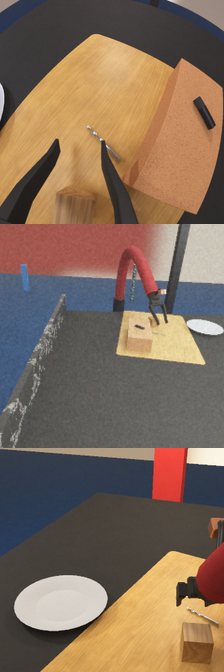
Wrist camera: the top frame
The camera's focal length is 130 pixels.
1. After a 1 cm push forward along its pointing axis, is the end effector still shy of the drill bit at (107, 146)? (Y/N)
Y
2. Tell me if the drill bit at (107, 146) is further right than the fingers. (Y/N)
Y
